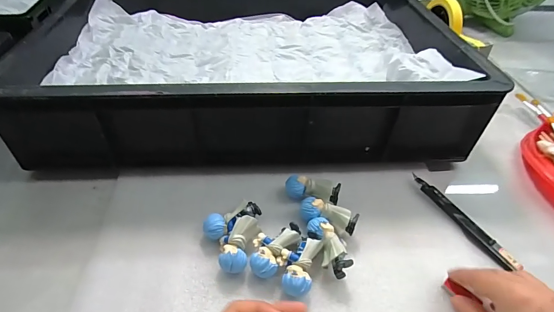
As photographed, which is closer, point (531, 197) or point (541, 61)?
point (531, 197)

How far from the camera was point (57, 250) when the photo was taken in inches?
13.27

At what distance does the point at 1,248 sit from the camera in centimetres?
33.6

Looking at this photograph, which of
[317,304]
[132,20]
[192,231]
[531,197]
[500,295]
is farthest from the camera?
[132,20]

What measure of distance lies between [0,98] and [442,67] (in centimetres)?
50.5

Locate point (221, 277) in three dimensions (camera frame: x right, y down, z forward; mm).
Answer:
(-57, 121, 328)

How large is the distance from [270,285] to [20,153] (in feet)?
1.10

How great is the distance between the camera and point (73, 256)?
13.02 inches

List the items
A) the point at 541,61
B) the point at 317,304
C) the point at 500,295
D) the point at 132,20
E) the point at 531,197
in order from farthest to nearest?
the point at 541,61
the point at 132,20
the point at 531,197
the point at 317,304
the point at 500,295

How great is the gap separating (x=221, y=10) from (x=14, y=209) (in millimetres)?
538

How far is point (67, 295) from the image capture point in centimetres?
30.4

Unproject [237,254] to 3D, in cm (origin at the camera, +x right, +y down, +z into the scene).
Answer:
(-3.9, 9.5, 31.9)

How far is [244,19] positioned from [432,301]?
0.55 meters

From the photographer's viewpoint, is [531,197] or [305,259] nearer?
[305,259]

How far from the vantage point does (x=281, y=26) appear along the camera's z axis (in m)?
0.62

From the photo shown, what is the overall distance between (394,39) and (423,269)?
1.316 feet

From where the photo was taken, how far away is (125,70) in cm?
47.5

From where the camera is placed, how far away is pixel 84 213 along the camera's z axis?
0.37 metres

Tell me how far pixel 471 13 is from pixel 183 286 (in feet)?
2.78

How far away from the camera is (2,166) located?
16.12 inches

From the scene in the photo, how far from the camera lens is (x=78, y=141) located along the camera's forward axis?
0.40 metres

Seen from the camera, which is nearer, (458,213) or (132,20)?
(458,213)

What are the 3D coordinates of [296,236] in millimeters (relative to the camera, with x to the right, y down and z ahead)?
(18, 81, 338)
